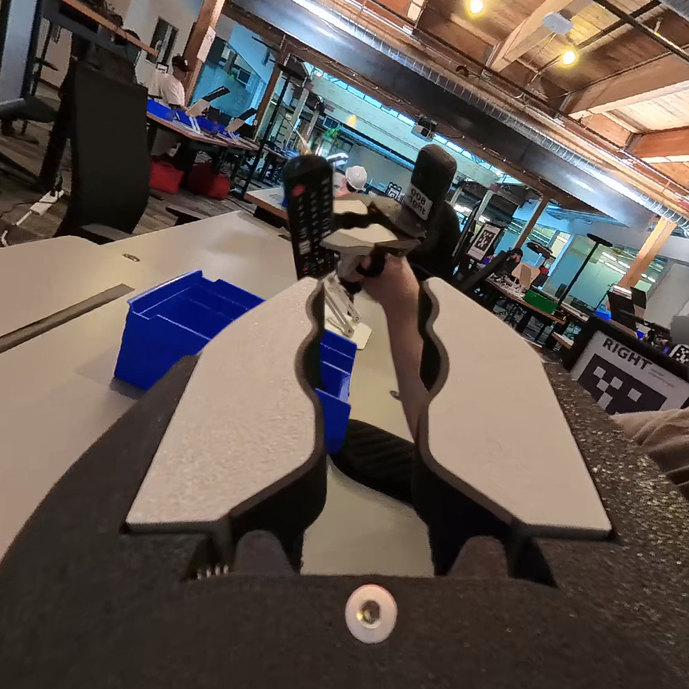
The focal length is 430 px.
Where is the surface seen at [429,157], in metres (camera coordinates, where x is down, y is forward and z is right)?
(-0.202, 0.442, 0.092)

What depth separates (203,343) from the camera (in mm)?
509

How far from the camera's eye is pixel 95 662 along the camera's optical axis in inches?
1.97

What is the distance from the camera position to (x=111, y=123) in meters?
1.351

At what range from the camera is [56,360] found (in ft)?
1.729

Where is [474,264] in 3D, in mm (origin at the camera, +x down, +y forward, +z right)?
(-609, 3132, 982)

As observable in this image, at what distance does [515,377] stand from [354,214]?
0.400 metres

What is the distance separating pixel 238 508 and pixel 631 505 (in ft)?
0.194

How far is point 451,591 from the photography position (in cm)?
5.3

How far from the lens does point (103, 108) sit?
128.3 centimetres

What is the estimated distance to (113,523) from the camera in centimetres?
6.7

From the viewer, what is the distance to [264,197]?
2131mm

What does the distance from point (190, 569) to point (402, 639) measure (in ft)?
0.096

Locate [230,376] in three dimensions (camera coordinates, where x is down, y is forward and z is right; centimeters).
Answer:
(0.6, 9.1, -2.3)

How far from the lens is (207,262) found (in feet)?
3.795
